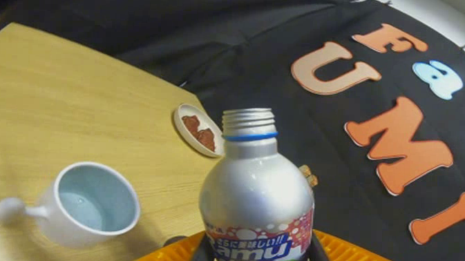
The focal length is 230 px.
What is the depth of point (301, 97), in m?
0.791
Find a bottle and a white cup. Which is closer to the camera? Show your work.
Bottle: pixel (257, 195), depth ≈ 10.4 cm
White cup: pixel (85, 212), depth ≈ 18.7 cm
Comparison: 10.4 < 18.7
Answer: bottle
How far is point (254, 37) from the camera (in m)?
0.806
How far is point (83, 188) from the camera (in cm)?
18.4
